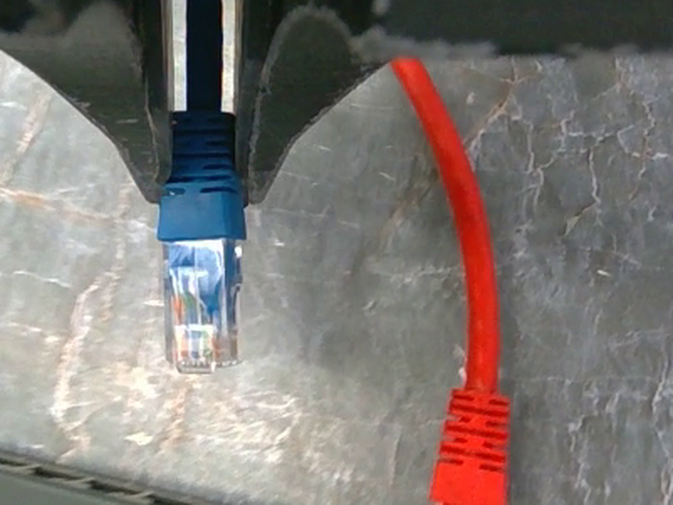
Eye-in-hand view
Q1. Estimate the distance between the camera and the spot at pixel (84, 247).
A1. 178 mm

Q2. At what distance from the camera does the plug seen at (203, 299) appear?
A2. 120 mm

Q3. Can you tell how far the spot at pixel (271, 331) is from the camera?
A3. 167 mm

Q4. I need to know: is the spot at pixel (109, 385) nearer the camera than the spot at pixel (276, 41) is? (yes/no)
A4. no

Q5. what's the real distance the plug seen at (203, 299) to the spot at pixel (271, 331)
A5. 49 mm

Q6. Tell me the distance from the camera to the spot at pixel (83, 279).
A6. 176 mm

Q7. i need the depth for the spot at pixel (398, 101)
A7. 172 mm

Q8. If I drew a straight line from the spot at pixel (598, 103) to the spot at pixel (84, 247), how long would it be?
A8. 121 mm

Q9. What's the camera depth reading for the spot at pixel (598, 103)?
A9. 166 mm

